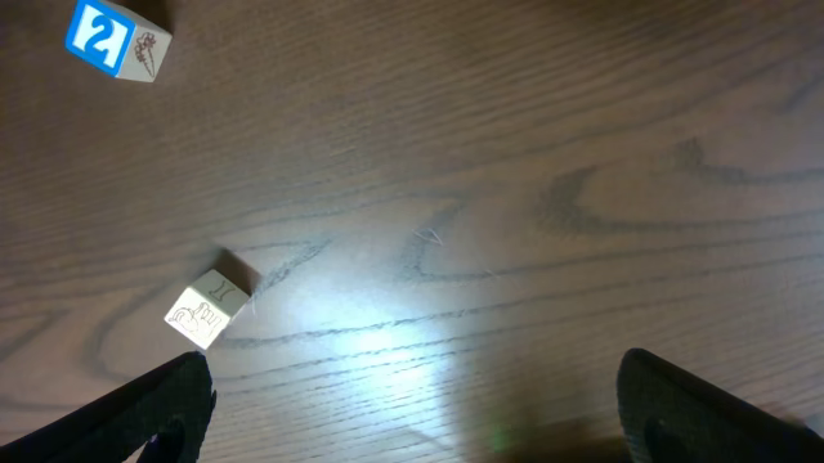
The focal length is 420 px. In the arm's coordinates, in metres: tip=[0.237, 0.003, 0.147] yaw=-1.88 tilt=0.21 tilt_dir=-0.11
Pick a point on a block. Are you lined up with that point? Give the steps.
Block: pixel (116, 40)
Where the gripper would land: (420, 228)
Offset right in the image ≈ -0.153 m
Offset up in the image ≈ 0.100 m
Image right, in the arm's axes = (cos(yaw), sin(yaw)) = (cos(-1.88), sin(-1.88)) = (-0.304, -0.953)
Image up, in the arm's axes = (-sin(yaw), cos(yaw)) = (0.953, -0.304)
Move = offset right × image right + offset up × image up = -0.153 × (-0.304, -0.953) + 0.100 × (0.953, -0.304) = (0.142, 0.115) m
Target = tip + move = (0.237, 0.003) + (0.142, 0.115) = (0.379, 0.118) m
Length of the move = √(0.142² + 0.115²) = 0.183 m
Lined up (within 0.02 m)? 0.183 ≥ 0.02, so no
